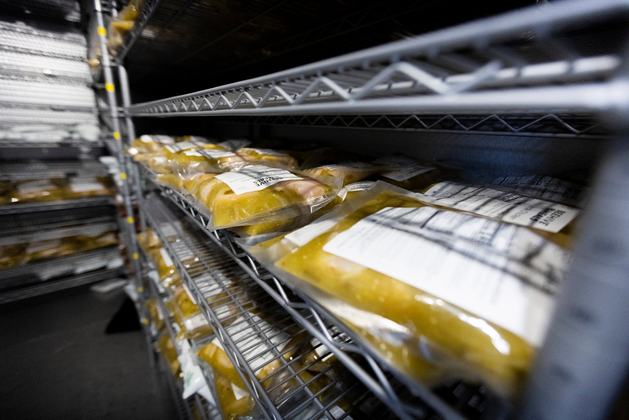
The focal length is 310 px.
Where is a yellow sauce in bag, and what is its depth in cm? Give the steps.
Pixel: (412, 309)
Endpoints: (307, 243), (522, 383)
Apparent size = sqrt((522 - 307)^2 + (383 - 243)^2) = 257 px
True size ≈ 24.2 cm
Depth = focal length * true size / apparent size = 310 * 24.2 / 257 = 29.2 cm
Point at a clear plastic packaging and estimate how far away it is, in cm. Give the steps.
Pixel: (428, 285)
Endpoints: (251, 247), (548, 320)
Apparent size = sqrt((548 - 251)^2 + (320 - 247)^2) = 306 px
True size ≈ 31.5 cm
Depth = focal length * true size / apparent size = 310 * 31.5 / 306 = 31.9 cm
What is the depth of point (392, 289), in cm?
32.5
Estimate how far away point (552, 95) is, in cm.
19.4
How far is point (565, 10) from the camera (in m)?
0.19
